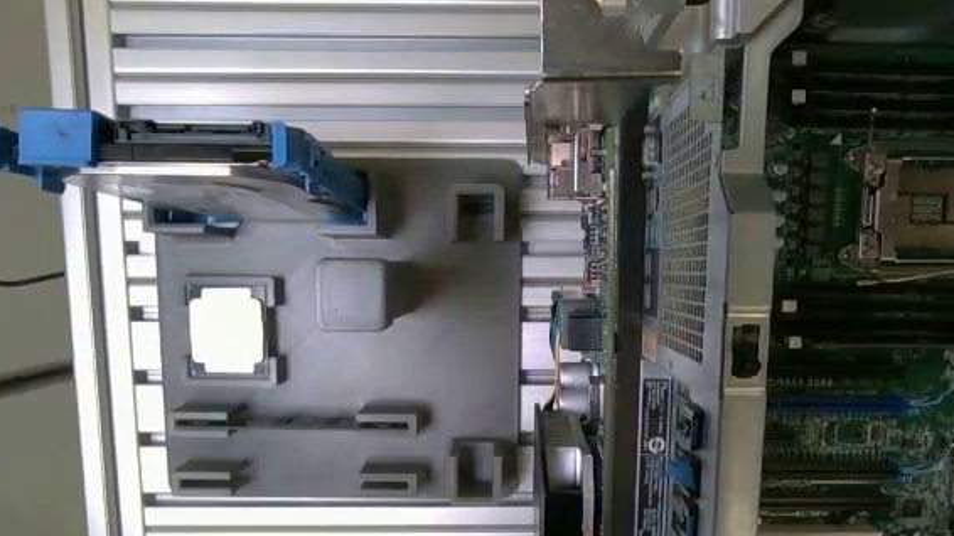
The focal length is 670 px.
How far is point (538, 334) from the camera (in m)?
0.409
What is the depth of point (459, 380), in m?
0.407
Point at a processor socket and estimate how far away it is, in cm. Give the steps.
Position in the image: (929, 209)
Edge pixels: (923, 271), (925, 156)
Size in the image = √((925 - 923)² + (271 - 156)²) = 115 px
True size ≈ 6.5 cm
Depth = focal length · true size / size in the image = 670 · 6.5 / 115 = 37.9 cm
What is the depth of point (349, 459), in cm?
40.9
